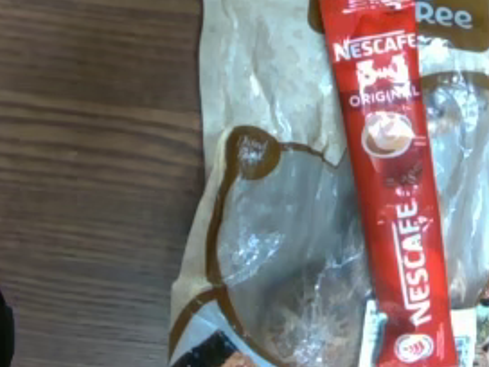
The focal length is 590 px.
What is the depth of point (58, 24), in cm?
23.5
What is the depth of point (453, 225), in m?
0.227
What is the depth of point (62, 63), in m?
0.237
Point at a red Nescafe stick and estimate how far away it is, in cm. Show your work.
Position in the image: (369, 15)
Opposite edges: (359, 195), (434, 184)
Apparent size = √((434 − 359)² + (195 − 184)²) = 76 px
Real size ≈ 2.7 cm
Distance = focal length × real size ÷ apparent size = 590 × 2.7 ÷ 76 = 21.0 cm
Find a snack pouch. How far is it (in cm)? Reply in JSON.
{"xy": [277, 344], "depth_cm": 23.1}
